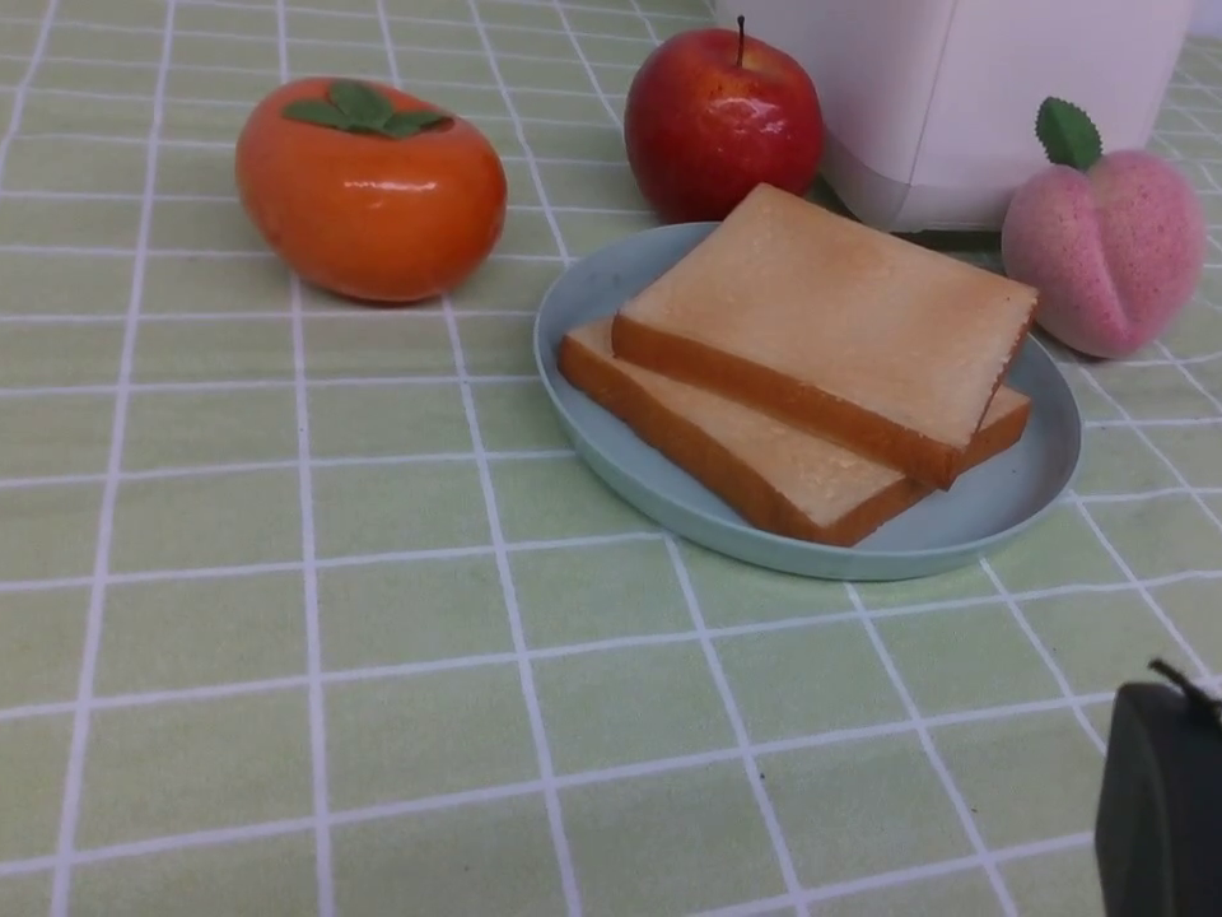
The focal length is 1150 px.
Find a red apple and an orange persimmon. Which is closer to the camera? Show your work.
Red apple: pixel (721, 121), depth ~ 42.8 cm
Orange persimmon: pixel (372, 184), depth ~ 34.9 cm
Comparison: 34.9 < 42.8
Closer to the camera: orange persimmon
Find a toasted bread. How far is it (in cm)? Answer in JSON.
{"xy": [830, 317], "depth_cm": 37.0}
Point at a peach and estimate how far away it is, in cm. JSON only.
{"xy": [1102, 250], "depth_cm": 42.1}
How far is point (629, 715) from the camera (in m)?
0.278
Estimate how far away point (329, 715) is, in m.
0.261
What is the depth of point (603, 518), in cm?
33.0
